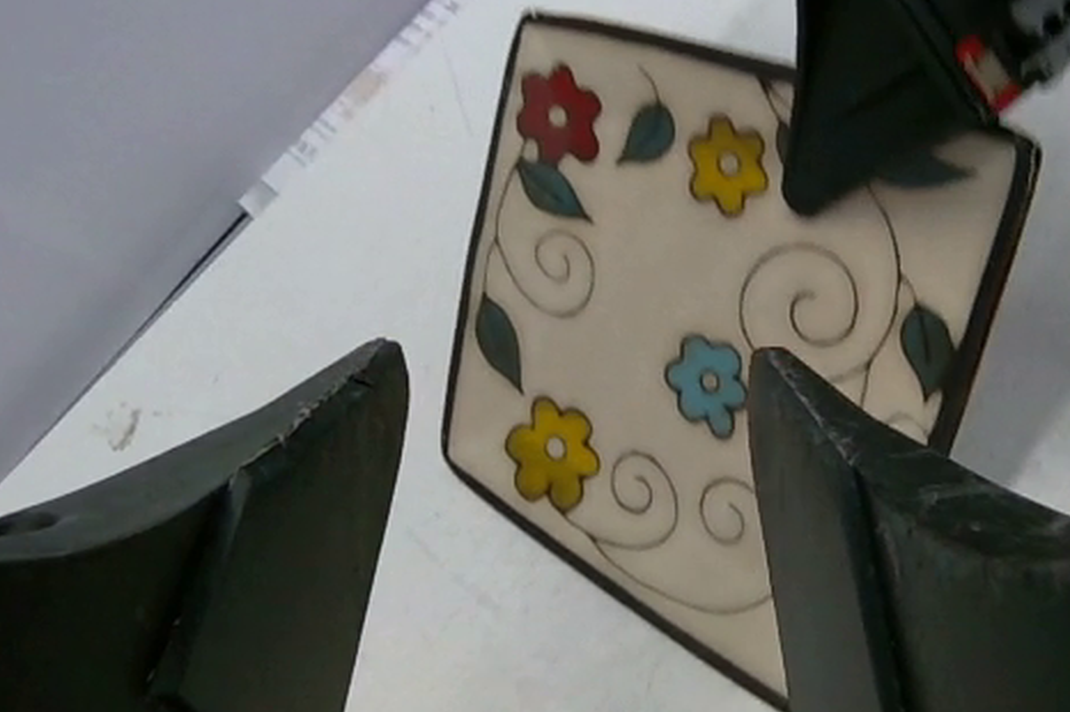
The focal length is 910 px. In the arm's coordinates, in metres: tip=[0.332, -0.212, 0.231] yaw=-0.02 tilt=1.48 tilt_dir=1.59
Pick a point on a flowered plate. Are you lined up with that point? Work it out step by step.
Flowered plate: at (639, 253)
Spot straight below the gripper: (835, 629)
Error right in the picture: about -0.041 m
Error up in the picture: about 0.122 m
Picture right, in the arm's axes = (cos(yaw), sin(yaw)) = (cos(-0.02), sin(-0.02)) = (1.000, -0.020)
Picture up, in the arm's axes = (-sin(yaw), cos(yaw)) = (0.020, 1.000)
Move = error right * picture right + error up * picture up = -0.041 * (1.000, -0.020) + 0.122 * (0.020, 1.000) = (-0.039, 0.123) m
New position = tip + move = (0.332, -0.212) + (-0.039, 0.123) = (0.293, -0.089) m
Distance to move = sqrt((-0.039)^2 + 0.123^2) = 0.129 m
Lined up (within 0.02 m)? 0.129 >= 0.02, so no
